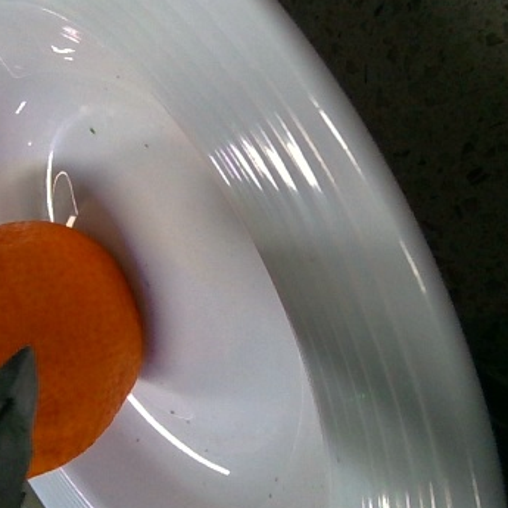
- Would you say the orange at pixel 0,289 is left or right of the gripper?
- Left.
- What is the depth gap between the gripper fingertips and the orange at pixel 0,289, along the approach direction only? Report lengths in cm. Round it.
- About 4 cm.
